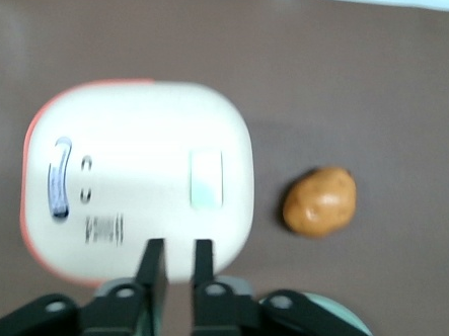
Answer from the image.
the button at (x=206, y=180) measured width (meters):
0.026
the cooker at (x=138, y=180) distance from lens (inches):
12.2
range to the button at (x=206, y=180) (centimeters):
31.0
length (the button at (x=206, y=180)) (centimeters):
4.7
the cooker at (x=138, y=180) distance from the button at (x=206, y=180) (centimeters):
5.4
